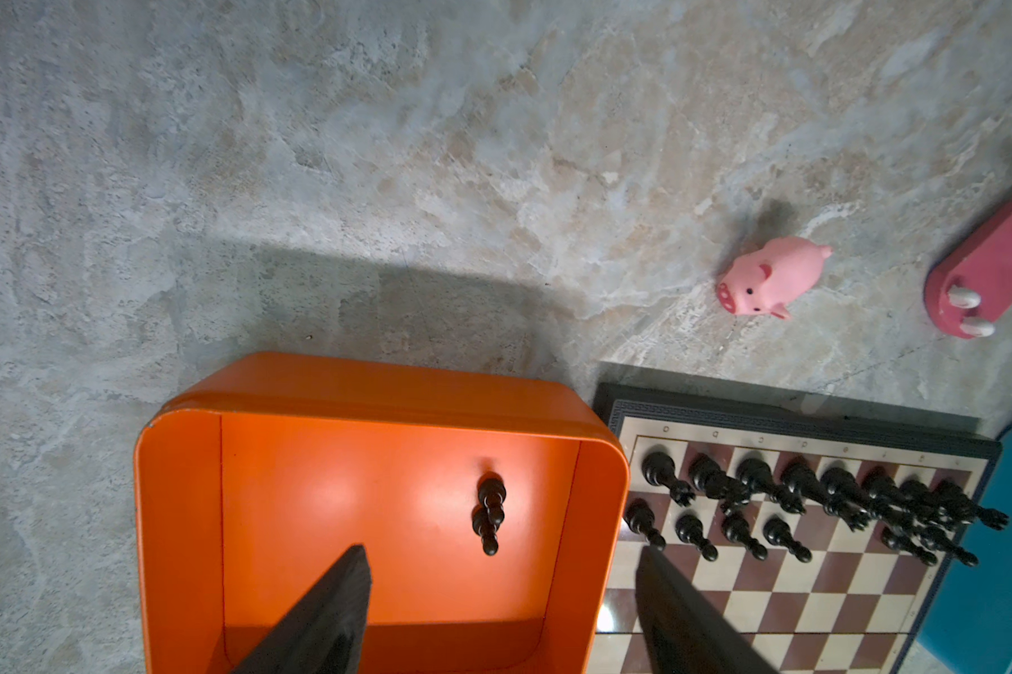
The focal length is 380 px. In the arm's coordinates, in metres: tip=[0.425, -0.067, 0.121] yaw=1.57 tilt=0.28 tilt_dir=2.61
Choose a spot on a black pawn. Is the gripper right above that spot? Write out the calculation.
Black pawn: at (687, 527)
Going straight down, the gripper lands at: (467, 398)
Offset right in the image ~ 0.124 m
Offset up in the image ~ -0.074 m
Image right, in the arm's axes = (cos(yaw), sin(yaw)) = (cos(1.57), sin(1.57)) = (0.001, 1.000)
Image up, in the arm's axes = (-sin(yaw), cos(yaw)) = (-1.000, 0.001)
Move = offset right * image right + offset up * image up = 0.124 * (0.001, 1.000) + (-0.074) * (-1.000, 0.001) = (0.074, 0.124) m
New position = tip + move = (0.425, -0.067) + (0.074, 0.124) = (0.499, 0.057) m
Distance to move = sqrt(0.074**2 + 0.124**2) = 0.144 m
Lined up (within 0.02 m)? 0.144 >= 0.02, so no
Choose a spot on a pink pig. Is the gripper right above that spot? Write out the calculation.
Pink pig: at (766, 277)
Going straight down, the gripper lands at: (467, 398)
Offset right in the image ~ 0.144 m
Offset up in the image ~ 0.060 m
Image right, in the arm's axes = (cos(yaw), sin(yaw)) = (cos(1.57), sin(1.57)) = (0.001, 1.000)
Image up, in the arm's axes = (-sin(yaw), cos(yaw)) = (-1.000, 0.001)
Move = offset right * image right + offset up * image up = 0.144 * (0.001, 1.000) + 0.060 * (-1.000, 0.001) = (-0.060, 0.144) m
New position = tip + move = (0.425, -0.067) + (-0.060, 0.144) = (0.365, 0.077) m
Distance to move = sqrt((-0.060)**2 + 0.144**2) = 0.156 m
Lined up (within 0.02 m)? 0.156 >= 0.02, so no
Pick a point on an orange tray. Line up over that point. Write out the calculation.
Orange tray: at (305, 457)
Going straight down, the gripper lands at: (467, 398)
Offset right in the image ~ -0.083 m
Offset up in the image ~ -0.023 m
Image right, in the arm's axes = (cos(yaw), sin(yaw)) = (cos(1.57), sin(1.57)) = (0.001, 1.000)
Image up, in the arm's axes = (-sin(yaw), cos(yaw)) = (-1.000, 0.001)
Move = offset right * image right + offset up * image up = -0.083 * (0.001, 1.000) + (-0.023) * (-1.000, 0.001) = (0.023, -0.083) m
New position = tip + move = (0.425, -0.067) + (0.023, -0.083) = (0.448, -0.150) m
Distance to move = sqrt(0.023**2 + (-0.083)**2) = 0.086 m
Lined up to begin with (within 0.02 m)? 0.086 >= 0.02, so no
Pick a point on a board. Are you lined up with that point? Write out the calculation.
Board: at (833, 614)
Going straight down, the gripper lands at: (467, 398)
Offset right in the image ~ 0.252 m
Offset up in the image ~ -0.159 m
Image right, in the arm's axes = (cos(yaw), sin(yaw)) = (cos(1.57), sin(1.57)) = (0.001, 1.000)
Image up, in the arm's axes = (-sin(yaw), cos(yaw)) = (-1.000, 0.001)
Move = offset right * image right + offset up * image up = 0.252 * (0.001, 1.000) + (-0.159) * (-1.000, 0.001) = (0.159, 0.252) m
New position = tip + move = (0.425, -0.067) + (0.159, 0.252) = (0.584, 0.185) m
Distance to move = sqrt(0.159**2 + 0.252**2) = 0.298 m
Lined up (within 0.02 m)? 0.298 >= 0.02, so no
